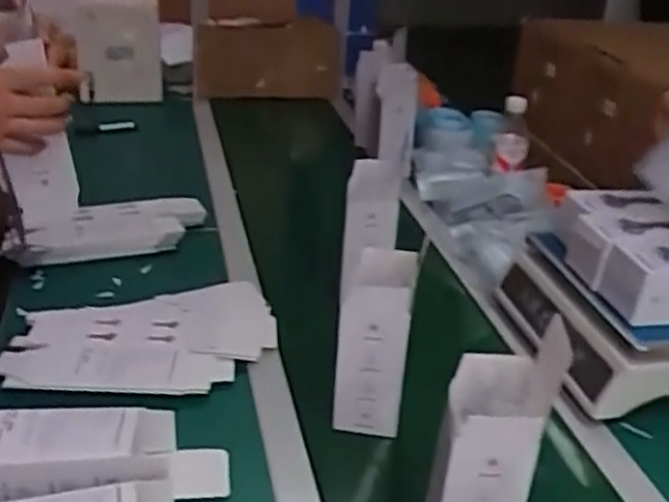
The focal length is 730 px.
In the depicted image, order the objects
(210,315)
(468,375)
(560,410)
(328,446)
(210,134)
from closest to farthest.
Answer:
(468,375) < (560,410) < (210,315) < (328,446) < (210,134)

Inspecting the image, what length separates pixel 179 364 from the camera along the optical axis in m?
0.86

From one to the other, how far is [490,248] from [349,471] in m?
0.40

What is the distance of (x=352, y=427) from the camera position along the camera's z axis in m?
0.81

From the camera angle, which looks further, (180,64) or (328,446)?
(180,64)

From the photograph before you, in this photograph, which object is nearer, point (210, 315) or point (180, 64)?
point (210, 315)

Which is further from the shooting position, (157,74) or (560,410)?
(157,74)

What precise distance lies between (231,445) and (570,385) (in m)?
0.37

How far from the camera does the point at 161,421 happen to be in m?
0.73

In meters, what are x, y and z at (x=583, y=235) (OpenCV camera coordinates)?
(0.308, -0.020, 0.902)

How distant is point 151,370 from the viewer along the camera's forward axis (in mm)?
844

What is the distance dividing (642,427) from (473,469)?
33.6 centimetres

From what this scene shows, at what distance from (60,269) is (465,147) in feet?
2.59

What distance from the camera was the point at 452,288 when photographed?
1166mm

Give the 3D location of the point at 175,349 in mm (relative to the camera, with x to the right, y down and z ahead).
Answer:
(-192, 119, 885)

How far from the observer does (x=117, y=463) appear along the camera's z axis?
0.65 metres

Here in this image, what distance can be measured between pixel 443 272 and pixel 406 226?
0.13 metres

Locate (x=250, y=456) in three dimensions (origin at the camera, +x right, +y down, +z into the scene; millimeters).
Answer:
(-87, 213, 763)

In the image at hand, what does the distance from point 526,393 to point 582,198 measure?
417 millimetres

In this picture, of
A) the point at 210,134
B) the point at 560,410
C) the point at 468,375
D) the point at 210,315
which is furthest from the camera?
the point at 210,134

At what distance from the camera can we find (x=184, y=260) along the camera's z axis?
108.9cm

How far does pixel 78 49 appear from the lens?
1.75 meters

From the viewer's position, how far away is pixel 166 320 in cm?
92.5
